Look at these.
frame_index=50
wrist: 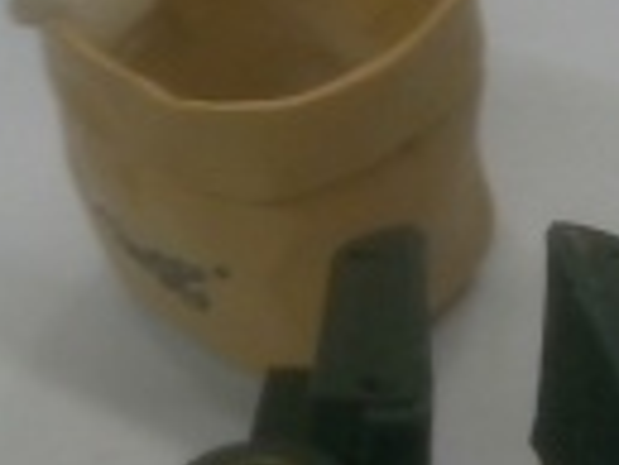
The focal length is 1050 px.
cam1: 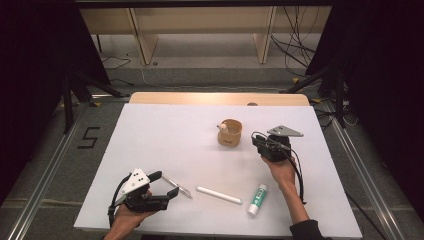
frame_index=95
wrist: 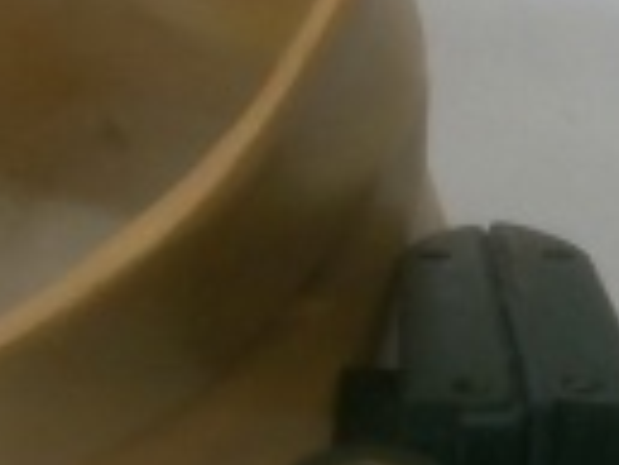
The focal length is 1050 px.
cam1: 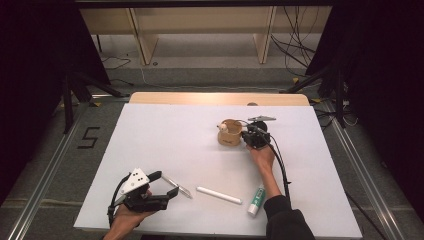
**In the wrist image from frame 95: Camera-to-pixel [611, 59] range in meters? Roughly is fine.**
0.16

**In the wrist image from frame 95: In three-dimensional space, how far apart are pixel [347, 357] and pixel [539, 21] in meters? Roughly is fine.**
0.10

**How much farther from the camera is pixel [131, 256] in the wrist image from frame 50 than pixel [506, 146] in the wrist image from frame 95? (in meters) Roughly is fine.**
0.05

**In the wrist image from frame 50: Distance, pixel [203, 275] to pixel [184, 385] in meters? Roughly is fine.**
0.04

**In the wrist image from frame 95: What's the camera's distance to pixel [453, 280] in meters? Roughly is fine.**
0.09

